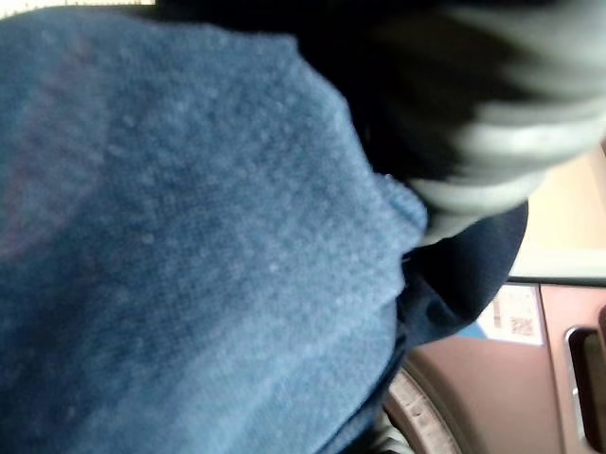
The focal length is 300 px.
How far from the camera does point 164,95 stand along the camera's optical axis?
0.05m

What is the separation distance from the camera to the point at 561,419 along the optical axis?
27.8 cm

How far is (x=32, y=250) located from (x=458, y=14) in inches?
3.12

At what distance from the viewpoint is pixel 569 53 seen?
47mm

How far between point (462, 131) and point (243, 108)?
4.4 cm

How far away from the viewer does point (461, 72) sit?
5.4cm

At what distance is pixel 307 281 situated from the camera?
0.06 m

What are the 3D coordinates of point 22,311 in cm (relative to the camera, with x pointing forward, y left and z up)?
(4.7, 4.5, -1.1)

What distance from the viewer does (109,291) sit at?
0.05m

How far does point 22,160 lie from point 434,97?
0.07 metres

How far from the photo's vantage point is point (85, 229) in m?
0.05

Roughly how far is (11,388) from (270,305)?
0.04 metres

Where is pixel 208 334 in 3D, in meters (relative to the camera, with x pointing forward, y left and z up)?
(0.051, 0.017, -0.016)

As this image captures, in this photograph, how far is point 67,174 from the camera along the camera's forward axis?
0.05 m

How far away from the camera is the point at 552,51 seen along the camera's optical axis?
0.05m

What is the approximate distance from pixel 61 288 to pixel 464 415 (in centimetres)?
37.3

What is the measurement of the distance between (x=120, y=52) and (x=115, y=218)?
27 mm

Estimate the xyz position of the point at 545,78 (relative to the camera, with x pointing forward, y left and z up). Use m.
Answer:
(0.051, -0.040, 0.028)
